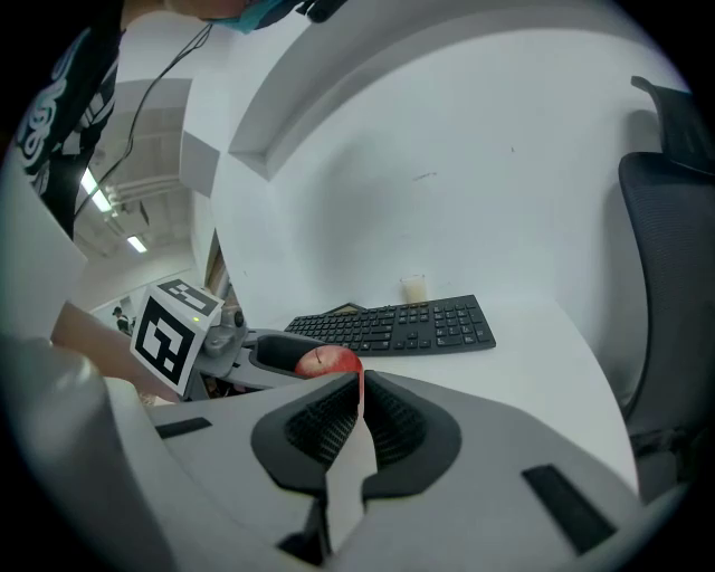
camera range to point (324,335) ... 34.7 cm.
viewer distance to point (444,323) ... 25.5 cm.
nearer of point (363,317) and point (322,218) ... Point (363,317).
